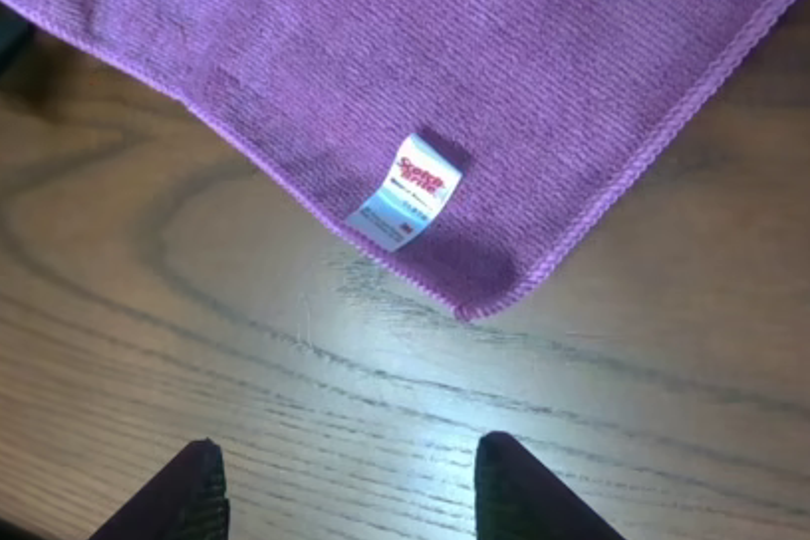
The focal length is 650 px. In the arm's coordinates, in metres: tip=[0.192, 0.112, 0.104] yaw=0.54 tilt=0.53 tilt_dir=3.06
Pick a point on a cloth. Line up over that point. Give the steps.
Cloth: at (523, 26)
Where the gripper would land: (501, 316)
Error right in the picture ≈ 0.004 m
Error up in the picture ≈ 0.086 m
Picture right, in the arm's axes = (cos(yaw), sin(yaw)) = (cos(0.54), sin(0.54)) = (0.858, 0.514)
Picture up, in the arm's axes = (-sin(yaw), cos(yaw)) = (-0.514, 0.858)
Move = error right × picture right + error up × picture up = 0.004 × (0.858, 0.514) + 0.086 × (-0.514, 0.858) = (-0.041, 0.076) m
New position = tip + move = (0.192, 0.112) + (-0.041, 0.076) = (0.151, 0.188) m
Distance to move = √((-0.041)² + 0.076²) = 0.086 m
Already lined up (within 0.02 m)? 0.086 ≥ 0.02, so no
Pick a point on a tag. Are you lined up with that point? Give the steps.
Tag: at (394, 215)
Where the gripper would land: (501, 316)
Error right in the picture ≈ -0.033 m
Error up in the picture ≈ 0.030 m
Picture right, in the arm's axes = (cos(yaw), sin(yaw)) = (cos(0.54), sin(0.54)) = (0.858, 0.514)
Picture up, in the arm's axes = (-sin(yaw), cos(yaw)) = (-0.514, 0.858)
Move = error right × picture right + error up × picture up = -0.033 × (0.858, 0.514) + 0.030 × (-0.514, 0.858) = (-0.044, 0.009) m
New position = tip + move = (0.192, 0.112) + (-0.044, 0.009) = (0.148, 0.121) m
Distance to move = √((-0.044)² + 0.009²) = 0.045 m
Lined up (within 0.02 m)? 0.045 ≥ 0.02, so no
